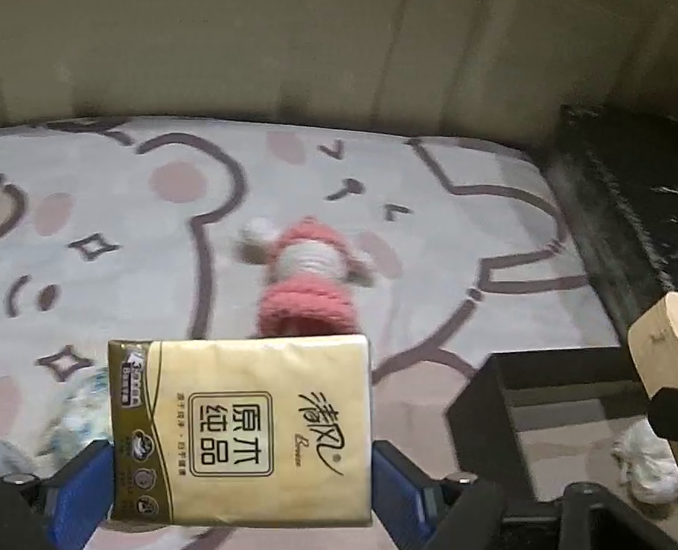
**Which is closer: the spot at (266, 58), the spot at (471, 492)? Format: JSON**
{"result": "spot at (471, 492)"}

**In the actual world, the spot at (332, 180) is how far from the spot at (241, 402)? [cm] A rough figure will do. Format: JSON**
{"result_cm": 37}

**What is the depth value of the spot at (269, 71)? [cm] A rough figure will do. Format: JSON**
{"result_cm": 46}

